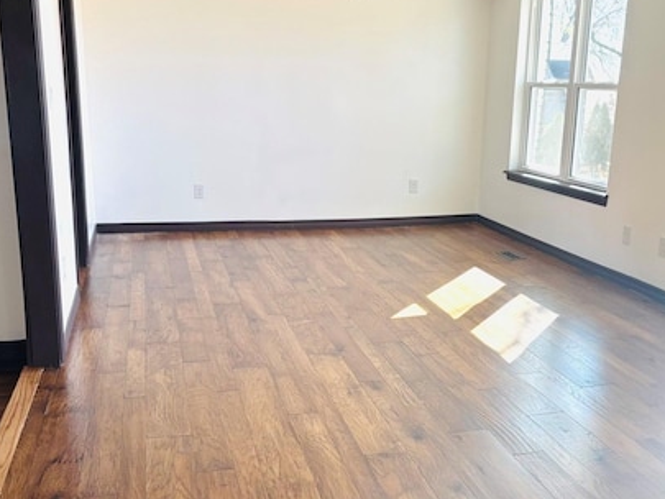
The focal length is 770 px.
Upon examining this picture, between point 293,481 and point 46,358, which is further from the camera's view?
point 46,358

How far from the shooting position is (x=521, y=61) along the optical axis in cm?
640

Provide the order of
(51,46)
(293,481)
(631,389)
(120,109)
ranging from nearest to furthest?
(293,481) < (631,389) < (51,46) < (120,109)

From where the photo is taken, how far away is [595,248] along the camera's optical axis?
17.5 feet

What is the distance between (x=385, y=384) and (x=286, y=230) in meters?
3.55

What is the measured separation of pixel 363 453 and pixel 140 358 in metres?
1.37

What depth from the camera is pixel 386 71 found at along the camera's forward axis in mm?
6779

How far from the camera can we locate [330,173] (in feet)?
22.5

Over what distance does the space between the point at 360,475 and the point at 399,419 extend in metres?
0.48

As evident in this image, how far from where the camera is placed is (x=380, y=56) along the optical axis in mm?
6738

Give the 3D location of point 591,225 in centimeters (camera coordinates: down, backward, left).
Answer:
(-17, -537, -184)

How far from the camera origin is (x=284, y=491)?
2436 mm

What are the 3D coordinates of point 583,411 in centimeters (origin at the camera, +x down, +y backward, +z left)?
(66, -304, -102)

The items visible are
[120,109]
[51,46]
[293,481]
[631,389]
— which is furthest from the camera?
[120,109]

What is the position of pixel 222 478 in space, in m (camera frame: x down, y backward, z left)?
(0.75, -2.52, 0.36)

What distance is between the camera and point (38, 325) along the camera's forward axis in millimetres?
3439

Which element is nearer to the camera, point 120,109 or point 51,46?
point 51,46

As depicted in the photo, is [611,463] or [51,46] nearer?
[611,463]

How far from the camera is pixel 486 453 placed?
2.69 metres

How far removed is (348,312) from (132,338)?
120cm

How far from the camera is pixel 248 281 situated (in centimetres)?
502

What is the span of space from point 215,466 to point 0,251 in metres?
1.54

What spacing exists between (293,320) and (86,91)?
296 centimetres
